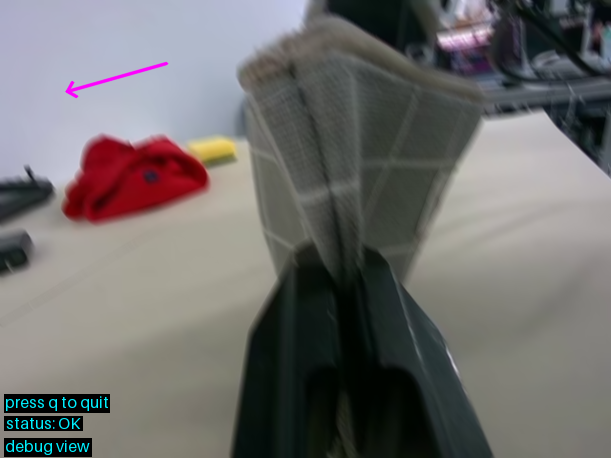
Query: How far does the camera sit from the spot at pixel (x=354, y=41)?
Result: 2.7 in
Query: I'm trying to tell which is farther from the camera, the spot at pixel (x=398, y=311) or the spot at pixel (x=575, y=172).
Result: the spot at pixel (x=575, y=172)
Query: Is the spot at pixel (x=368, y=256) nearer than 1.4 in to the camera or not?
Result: no
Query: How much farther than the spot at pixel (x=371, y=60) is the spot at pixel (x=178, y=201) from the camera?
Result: 15.0 in
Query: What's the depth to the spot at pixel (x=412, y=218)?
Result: 5.5 in
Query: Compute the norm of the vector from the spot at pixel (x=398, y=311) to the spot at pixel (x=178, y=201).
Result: 17.0 in
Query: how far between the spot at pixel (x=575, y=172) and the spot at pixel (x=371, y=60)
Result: 14.5 in
